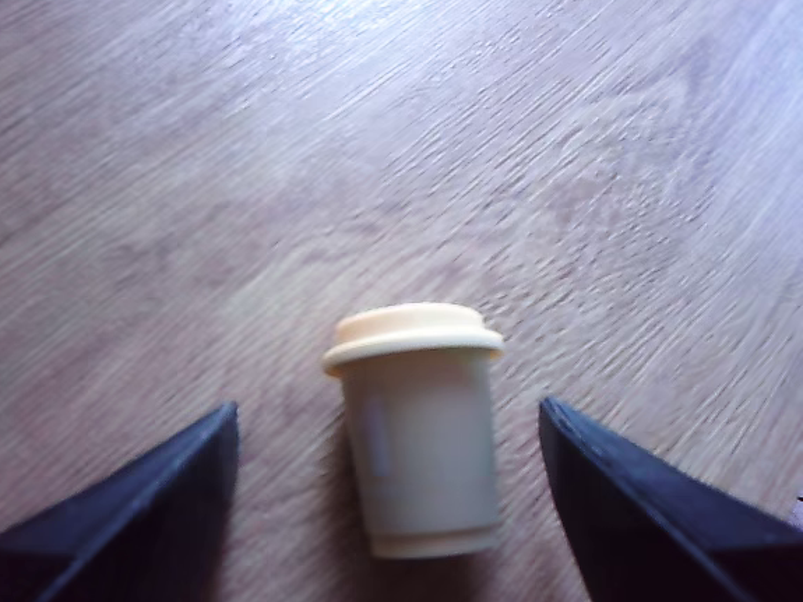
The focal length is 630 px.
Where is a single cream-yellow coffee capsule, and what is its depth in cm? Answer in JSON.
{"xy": [419, 429], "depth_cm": 11.5}
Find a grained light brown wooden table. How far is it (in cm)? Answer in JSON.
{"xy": [190, 150], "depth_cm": 17.2}
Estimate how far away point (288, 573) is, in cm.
12.5
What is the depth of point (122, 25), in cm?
19.1
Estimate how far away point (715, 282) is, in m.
0.17
